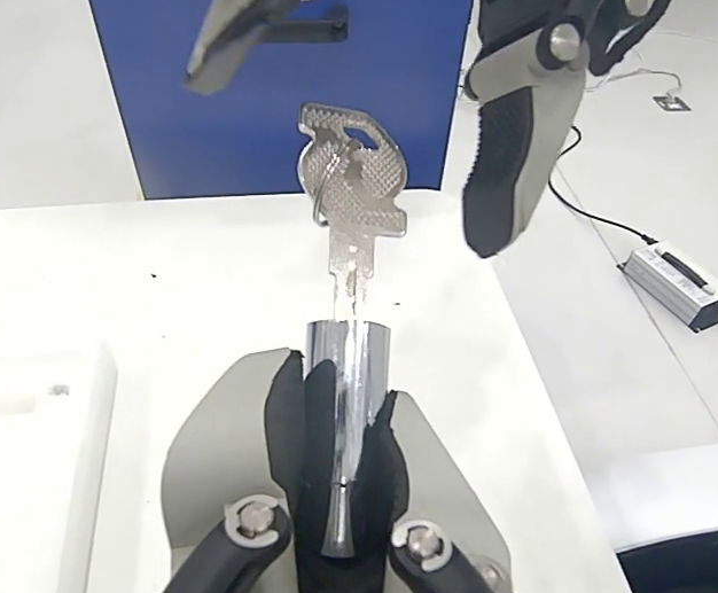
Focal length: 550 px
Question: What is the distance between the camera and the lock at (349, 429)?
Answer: roughly 11.0 cm

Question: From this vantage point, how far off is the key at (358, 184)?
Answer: roughly 15.0 cm

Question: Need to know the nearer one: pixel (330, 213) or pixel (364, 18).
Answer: pixel (330, 213)

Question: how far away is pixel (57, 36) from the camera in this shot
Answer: roughly 267.6 cm

